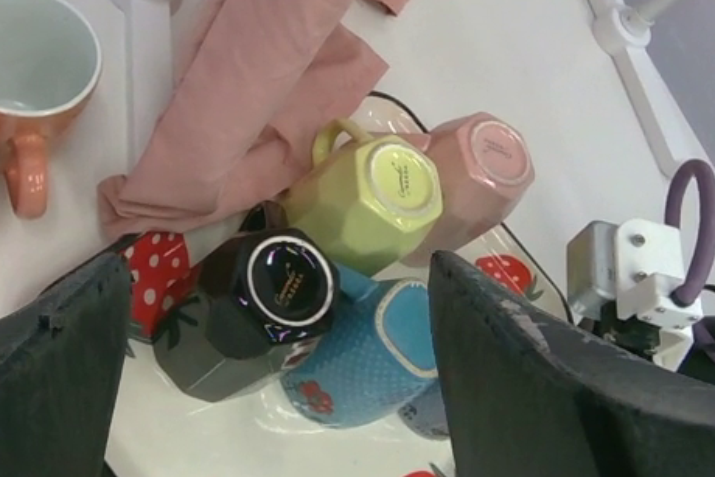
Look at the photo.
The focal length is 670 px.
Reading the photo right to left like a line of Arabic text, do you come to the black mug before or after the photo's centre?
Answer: after
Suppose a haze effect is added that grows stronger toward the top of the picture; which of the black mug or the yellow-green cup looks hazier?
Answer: the yellow-green cup
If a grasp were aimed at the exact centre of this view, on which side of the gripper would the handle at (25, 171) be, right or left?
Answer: left
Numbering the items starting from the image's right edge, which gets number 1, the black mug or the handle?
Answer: the black mug
